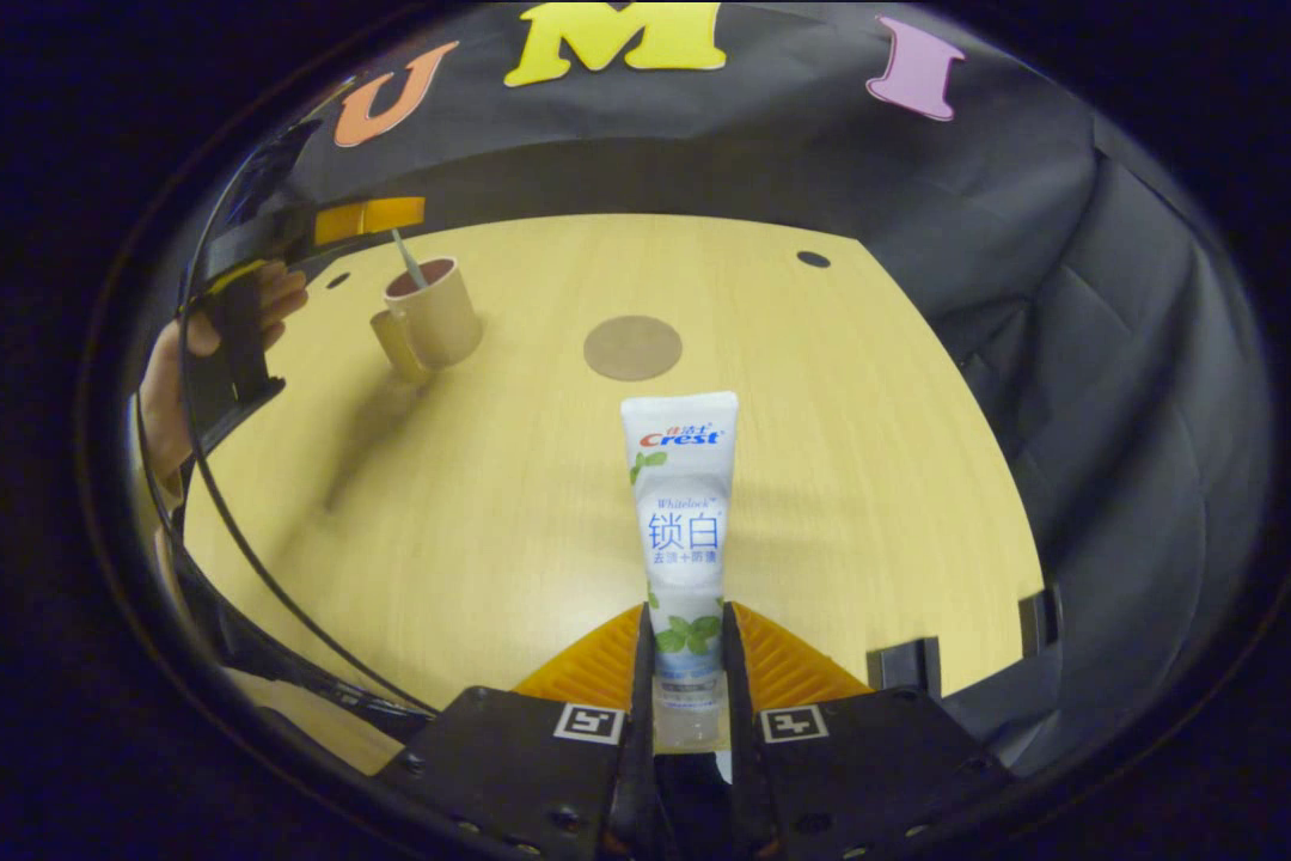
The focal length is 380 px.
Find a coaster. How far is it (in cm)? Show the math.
Location: (631, 350)
Opposite edges: (583, 348), (680, 348)
Span in the image = 680 − 583 = 97 px
True span ≈ 8.1 cm
Distance = focal length × true span ÷ span in the image = 380 × 8.1 ÷ 97 = 31.7 cm
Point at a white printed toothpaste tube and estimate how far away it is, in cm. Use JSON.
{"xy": [679, 428], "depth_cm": 12.4}
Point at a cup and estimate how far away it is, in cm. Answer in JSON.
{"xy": [435, 315], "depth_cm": 24.5}
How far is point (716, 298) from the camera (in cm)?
36.3
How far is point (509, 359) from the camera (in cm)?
29.1
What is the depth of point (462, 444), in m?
0.241
